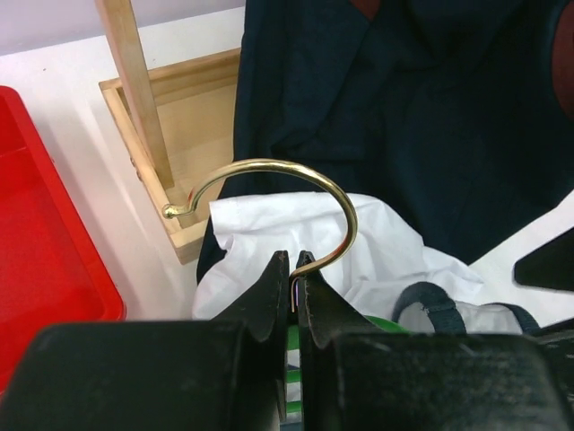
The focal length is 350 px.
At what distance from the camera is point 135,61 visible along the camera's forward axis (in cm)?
25.7

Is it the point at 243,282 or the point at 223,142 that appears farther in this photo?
the point at 223,142

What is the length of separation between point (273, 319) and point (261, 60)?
0.864ft

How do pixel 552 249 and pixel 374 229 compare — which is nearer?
pixel 552 249

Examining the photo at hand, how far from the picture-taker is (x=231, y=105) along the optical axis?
19.24 inches

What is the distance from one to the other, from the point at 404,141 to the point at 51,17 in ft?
1.660

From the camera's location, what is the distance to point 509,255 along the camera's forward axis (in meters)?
0.450

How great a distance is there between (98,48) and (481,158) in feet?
1.752

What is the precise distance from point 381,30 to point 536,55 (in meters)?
0.113

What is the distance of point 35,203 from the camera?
381mm

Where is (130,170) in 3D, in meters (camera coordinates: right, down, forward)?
(-0.196, -0.056, 0.425)

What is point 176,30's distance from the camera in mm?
552

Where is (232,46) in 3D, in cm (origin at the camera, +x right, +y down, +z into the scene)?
(-9.3, -27.0, 55.3)

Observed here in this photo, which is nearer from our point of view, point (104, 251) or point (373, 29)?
point (373, 29)

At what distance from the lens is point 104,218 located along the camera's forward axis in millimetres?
392

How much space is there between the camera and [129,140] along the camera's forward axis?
1.252 ft

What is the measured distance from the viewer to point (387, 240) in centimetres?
31.0

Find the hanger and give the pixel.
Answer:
[346, 212]
